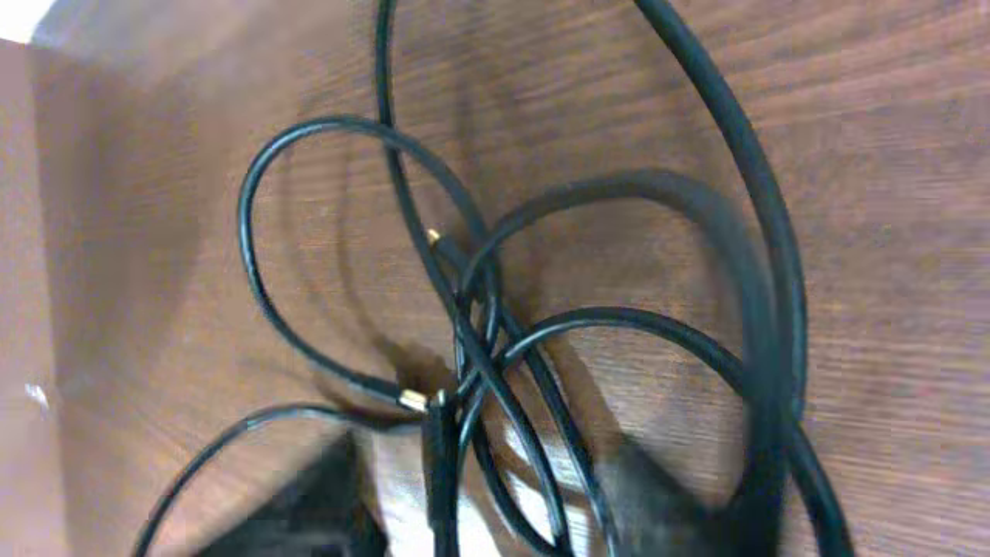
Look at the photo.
* **claw tip to the gold-tipped plug at x=412, y=398 distance:** 0.121m
